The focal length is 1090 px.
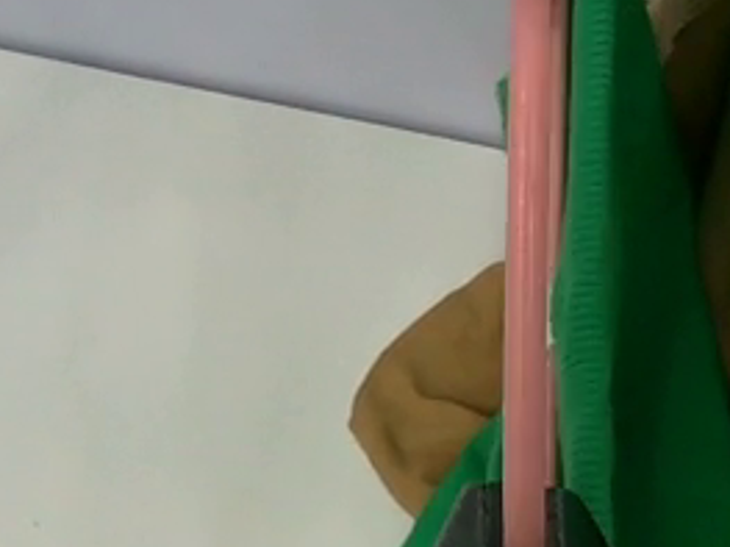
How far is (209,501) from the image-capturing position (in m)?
0.522

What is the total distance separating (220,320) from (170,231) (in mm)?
57

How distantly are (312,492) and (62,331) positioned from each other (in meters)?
0.152

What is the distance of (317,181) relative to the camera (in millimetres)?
582

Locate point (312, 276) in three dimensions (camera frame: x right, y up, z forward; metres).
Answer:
(-0.025, -0.002, 0.561)

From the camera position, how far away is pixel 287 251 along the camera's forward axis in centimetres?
56.8

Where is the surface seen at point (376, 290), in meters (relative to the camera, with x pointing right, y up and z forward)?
(0.007, -0.009, 0.554)

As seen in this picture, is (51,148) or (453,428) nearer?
(453,428)

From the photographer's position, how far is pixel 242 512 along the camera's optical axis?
20.40 inches

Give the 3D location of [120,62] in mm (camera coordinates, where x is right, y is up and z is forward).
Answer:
(-127, 111, 617)

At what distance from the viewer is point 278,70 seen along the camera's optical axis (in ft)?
1.891

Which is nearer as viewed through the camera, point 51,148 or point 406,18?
point 406,18

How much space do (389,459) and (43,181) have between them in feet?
0.783

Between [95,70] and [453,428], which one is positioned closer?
[453,428]

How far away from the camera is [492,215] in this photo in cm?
56.1

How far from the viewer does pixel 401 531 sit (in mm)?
504

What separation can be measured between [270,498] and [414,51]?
220 mm

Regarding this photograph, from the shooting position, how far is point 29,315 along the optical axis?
0.573 m

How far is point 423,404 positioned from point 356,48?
17.2 cm

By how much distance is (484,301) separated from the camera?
0.535 meters

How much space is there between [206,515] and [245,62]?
8.95 inches
